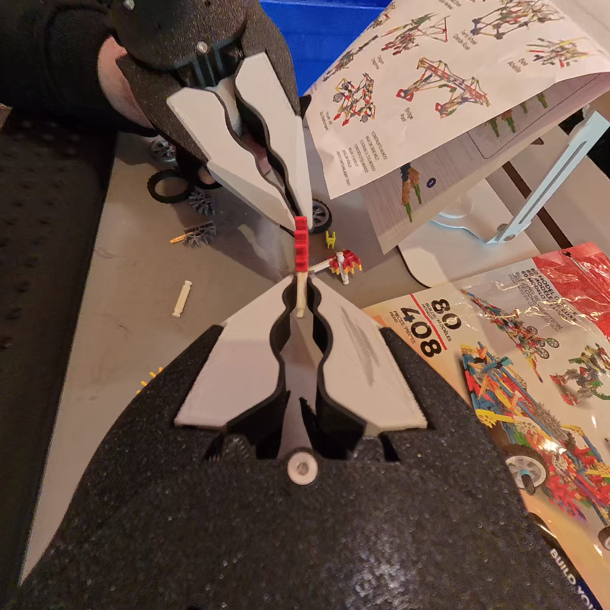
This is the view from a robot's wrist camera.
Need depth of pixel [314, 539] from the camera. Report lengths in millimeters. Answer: 42
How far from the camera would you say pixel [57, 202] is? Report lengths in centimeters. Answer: 22.3
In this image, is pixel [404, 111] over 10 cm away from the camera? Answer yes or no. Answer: yes
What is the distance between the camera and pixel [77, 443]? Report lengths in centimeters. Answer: 16.7
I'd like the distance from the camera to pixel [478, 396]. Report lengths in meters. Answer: 0.205
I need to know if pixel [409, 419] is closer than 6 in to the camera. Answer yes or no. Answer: yes
